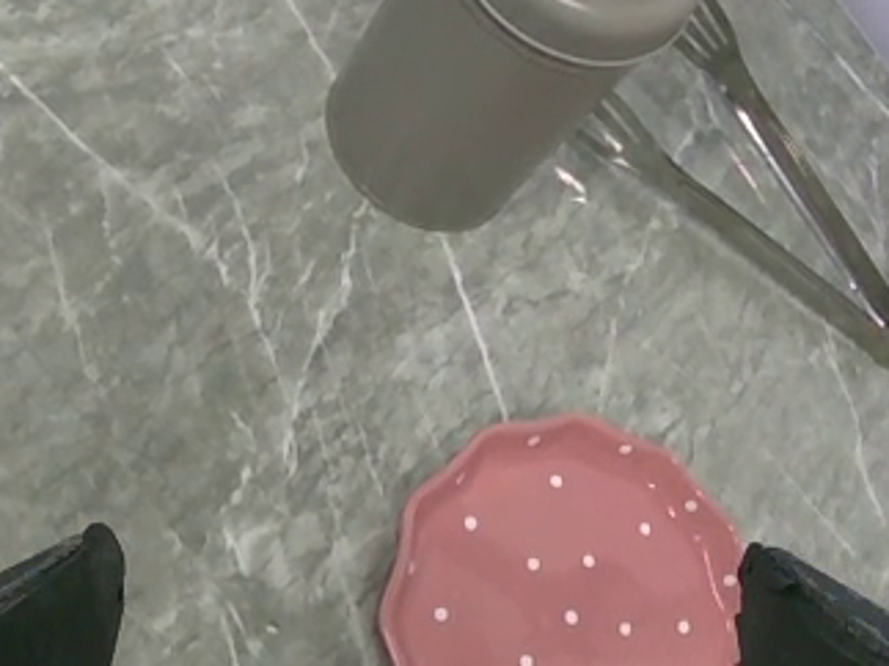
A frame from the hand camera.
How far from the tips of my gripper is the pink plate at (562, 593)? Approximately 35.3 cm
